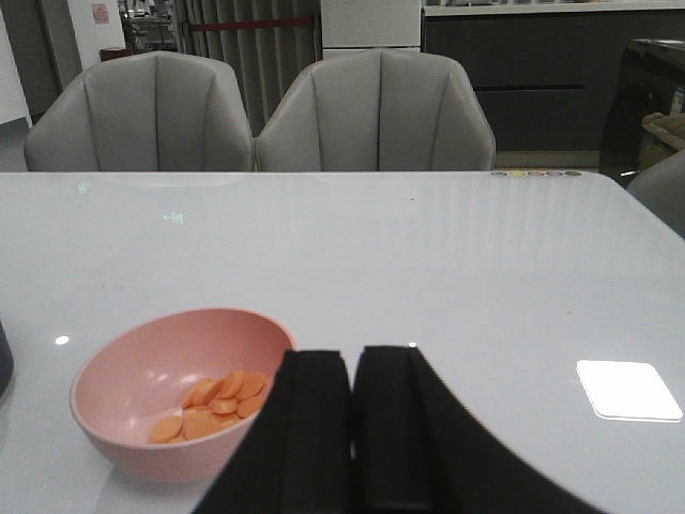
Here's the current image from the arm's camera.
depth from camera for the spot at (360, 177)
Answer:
33.9 inches
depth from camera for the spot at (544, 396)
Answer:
14.9 inches
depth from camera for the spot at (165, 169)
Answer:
47.9 inches
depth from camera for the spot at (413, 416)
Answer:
3.6 inches
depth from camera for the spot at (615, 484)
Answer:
12.2 inches
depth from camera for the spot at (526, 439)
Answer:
13.6 inches
